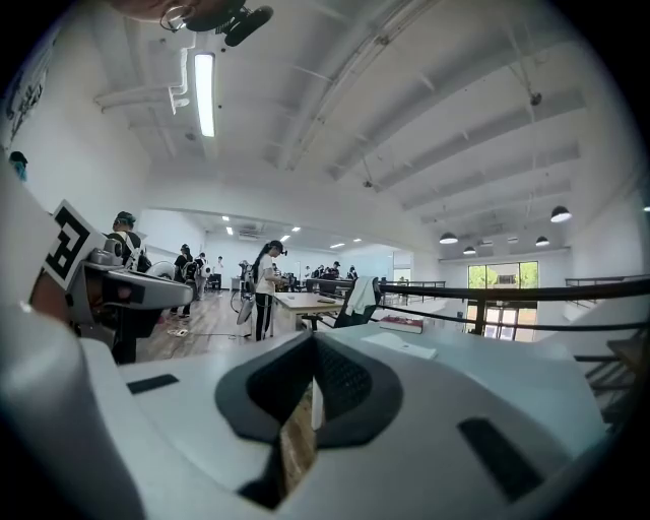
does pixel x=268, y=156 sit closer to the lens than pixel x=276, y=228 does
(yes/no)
Yes
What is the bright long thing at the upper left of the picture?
A ceiling light
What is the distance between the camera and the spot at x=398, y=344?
62 cm
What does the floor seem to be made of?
The floor seems to be made of wood or wood-look planks.
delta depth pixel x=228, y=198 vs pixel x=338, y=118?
58 cm
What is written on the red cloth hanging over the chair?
The cloth hanging over the chair is whitish, not red, and no writing can be made out on it.
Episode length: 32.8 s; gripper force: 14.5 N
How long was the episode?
The episode was 32.8 s long.
